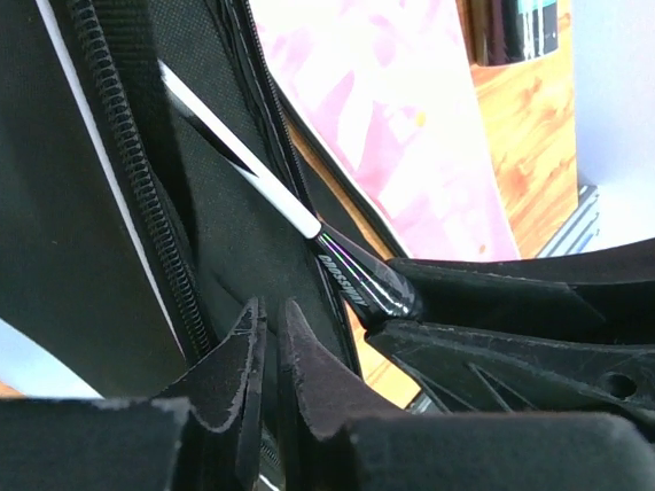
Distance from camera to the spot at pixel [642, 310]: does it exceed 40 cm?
No.
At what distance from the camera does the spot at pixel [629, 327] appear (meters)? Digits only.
0.197
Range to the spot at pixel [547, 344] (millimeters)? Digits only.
178
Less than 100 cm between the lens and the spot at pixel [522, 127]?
Yes.
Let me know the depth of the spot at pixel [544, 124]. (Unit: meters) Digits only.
0.613
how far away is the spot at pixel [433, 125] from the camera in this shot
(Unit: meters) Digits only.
0.400
